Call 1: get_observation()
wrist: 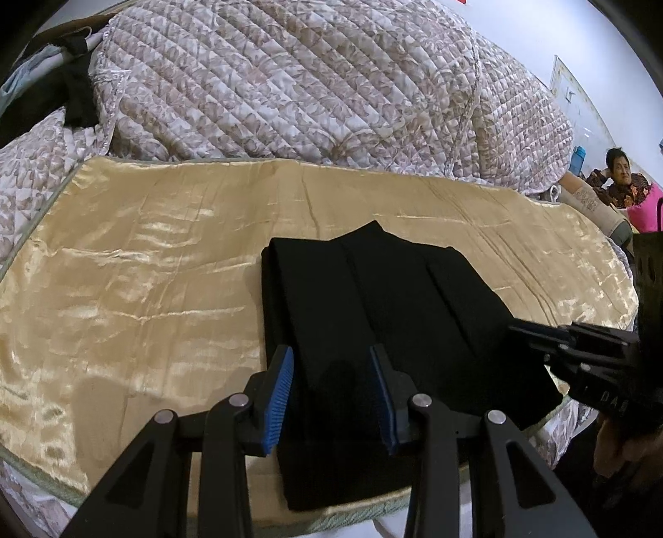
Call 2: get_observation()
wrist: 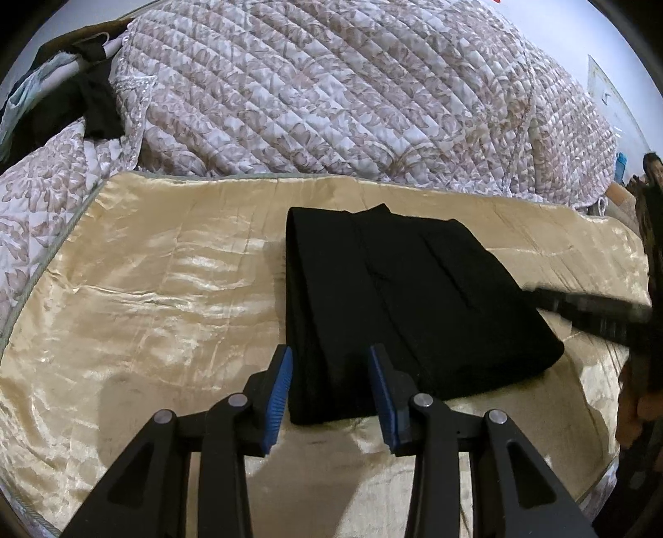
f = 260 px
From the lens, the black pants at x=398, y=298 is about 16.8 centimetres away.
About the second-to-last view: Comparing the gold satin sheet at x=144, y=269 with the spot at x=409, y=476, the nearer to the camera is the spot at x=409, y=476.
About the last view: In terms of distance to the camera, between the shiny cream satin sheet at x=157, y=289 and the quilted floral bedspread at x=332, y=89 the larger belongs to the quilted floral bedspread.
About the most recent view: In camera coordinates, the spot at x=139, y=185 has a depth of 29.8 centimetres.
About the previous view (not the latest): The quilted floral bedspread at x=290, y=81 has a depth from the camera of 38.8 centimetres.
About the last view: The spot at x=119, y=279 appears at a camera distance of 18.8 centimetres.
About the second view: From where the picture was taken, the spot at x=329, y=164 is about 40.6 centimetres away.
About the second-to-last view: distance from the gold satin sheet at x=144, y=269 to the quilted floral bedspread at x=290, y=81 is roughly 41.5 centimetres
